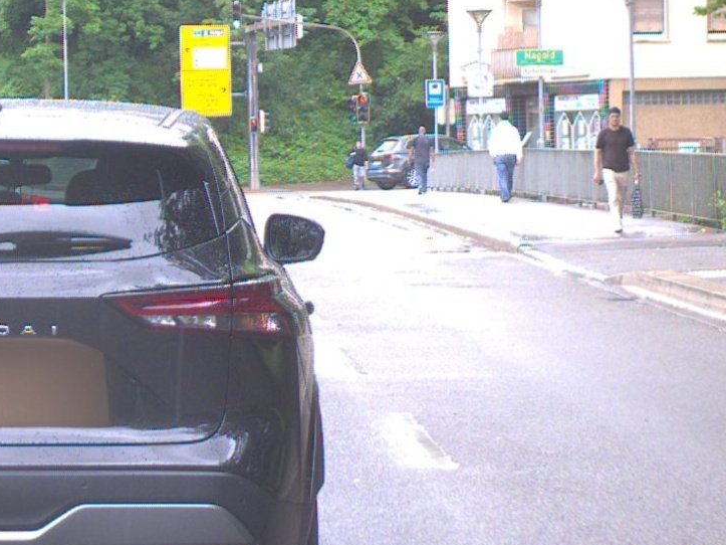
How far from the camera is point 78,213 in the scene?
847cm

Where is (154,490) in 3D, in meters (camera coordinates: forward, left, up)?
(8.52, 0.52, -0.53)

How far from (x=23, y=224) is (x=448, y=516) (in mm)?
5446

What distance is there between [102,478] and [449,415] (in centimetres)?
992

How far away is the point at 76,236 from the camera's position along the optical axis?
27.9 feet

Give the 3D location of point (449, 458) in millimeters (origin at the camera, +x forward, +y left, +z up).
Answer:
(15932, -396, -848)

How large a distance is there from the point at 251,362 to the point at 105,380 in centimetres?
38

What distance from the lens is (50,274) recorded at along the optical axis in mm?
8519

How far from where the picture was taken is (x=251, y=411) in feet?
28.2

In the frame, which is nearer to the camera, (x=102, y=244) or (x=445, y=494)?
(x=102, y=244)

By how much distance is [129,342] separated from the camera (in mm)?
8432

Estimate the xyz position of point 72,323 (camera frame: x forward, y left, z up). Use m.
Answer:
(8.42, 0.71, -0.12)

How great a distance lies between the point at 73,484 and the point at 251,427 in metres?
0.46

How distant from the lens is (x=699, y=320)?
2726 centimetres

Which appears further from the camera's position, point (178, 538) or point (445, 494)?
point (445, 494)

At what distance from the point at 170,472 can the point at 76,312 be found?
45cm

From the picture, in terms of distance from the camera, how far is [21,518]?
842 cm

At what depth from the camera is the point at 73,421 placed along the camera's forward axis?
8.50 metres

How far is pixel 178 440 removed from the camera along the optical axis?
335 inches

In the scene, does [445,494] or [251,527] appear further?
[445,494]

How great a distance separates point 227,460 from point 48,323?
564 millimetres
